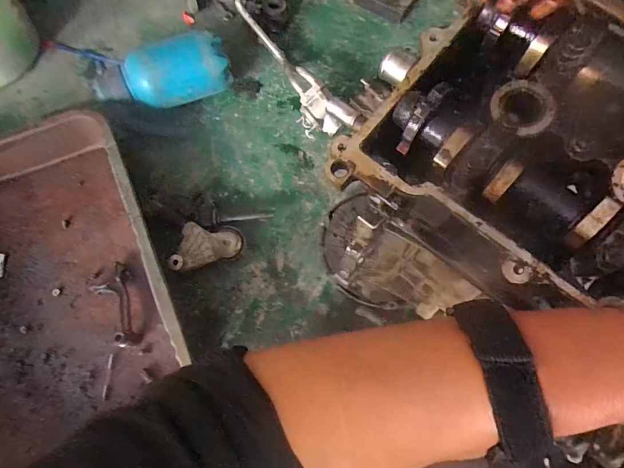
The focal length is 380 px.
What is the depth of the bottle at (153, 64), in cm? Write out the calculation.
Opposite edges: (53, 47), (212, 33)
Actual span ≈ 35.0 cm
Span in pixels = sqrt((212 - 53)^2 + (47 - 33)^2) = 160 px
Depth = focal length * actual span / span in pixels = 380 * 35.0 / 160 = 83.1 cm
